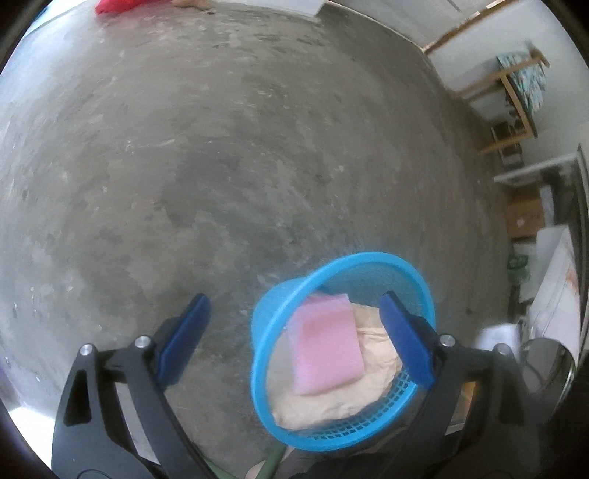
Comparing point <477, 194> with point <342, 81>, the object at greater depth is point <477, 194>.
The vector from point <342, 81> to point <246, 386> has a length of 0.786 meters.
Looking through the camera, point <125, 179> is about 0.315 meters away.
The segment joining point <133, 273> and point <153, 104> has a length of 0.334 meters.
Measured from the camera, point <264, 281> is 0.397 meters away.
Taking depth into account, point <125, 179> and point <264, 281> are 0.321 meters apart.
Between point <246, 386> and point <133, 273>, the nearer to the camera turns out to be point <133, 273>.
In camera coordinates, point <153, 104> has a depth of 0.340 meters.
